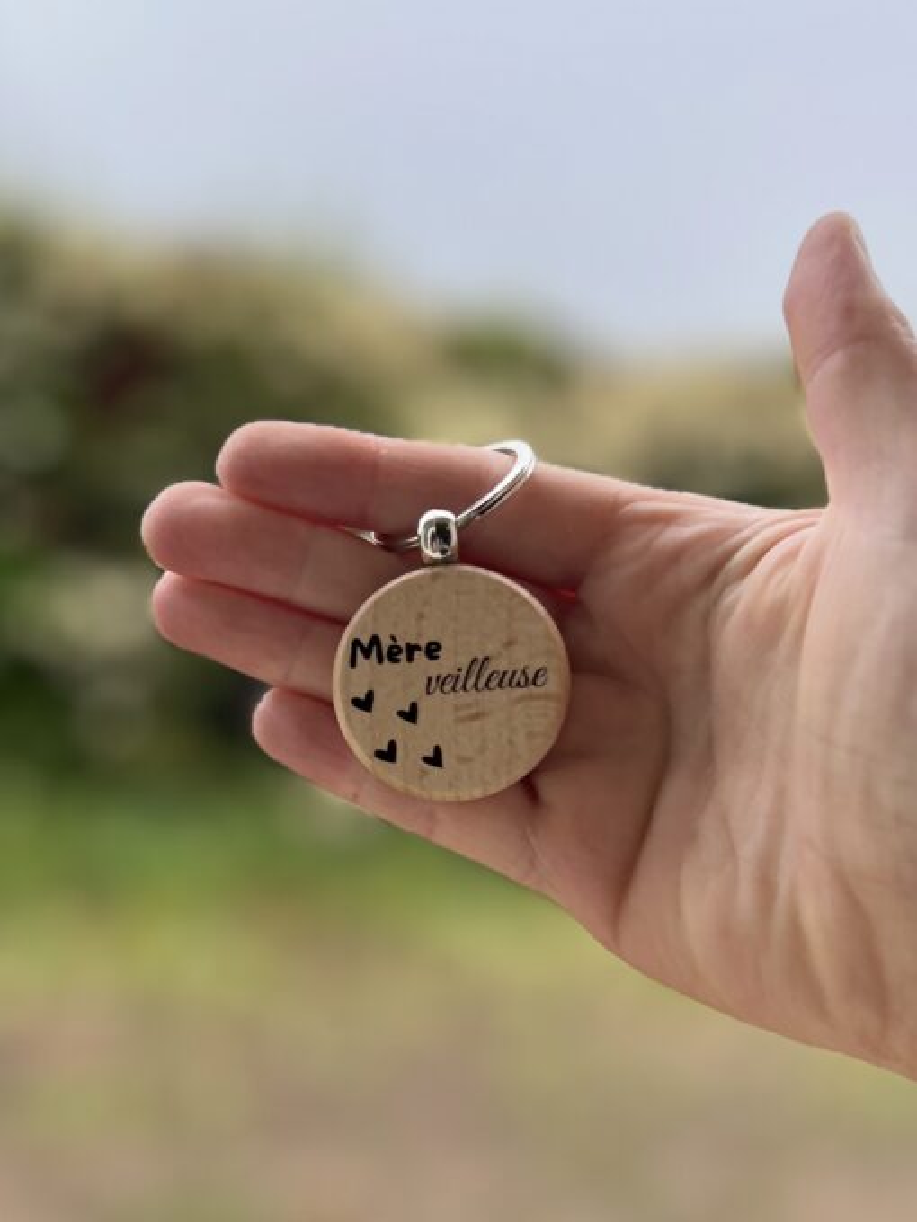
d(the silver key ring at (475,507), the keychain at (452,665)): 2.7 centimetres
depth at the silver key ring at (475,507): 37.2 centimetres
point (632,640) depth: 37.5 centimetres
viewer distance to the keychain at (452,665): 37.3 centimetres
